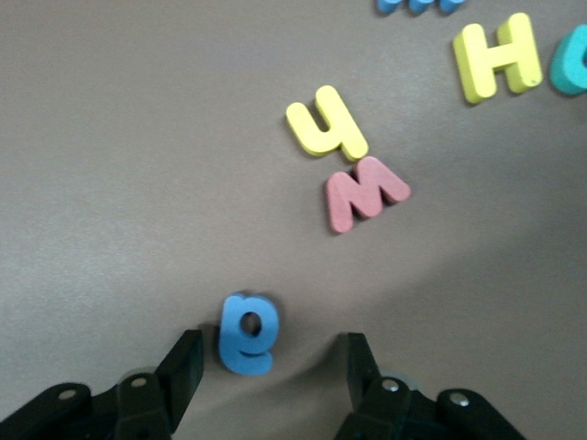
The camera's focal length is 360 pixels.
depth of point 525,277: 158 mm
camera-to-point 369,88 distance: 156 mm
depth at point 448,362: 157 mm
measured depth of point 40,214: 152 mm
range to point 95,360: 154 mm
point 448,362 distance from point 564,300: 60 mm
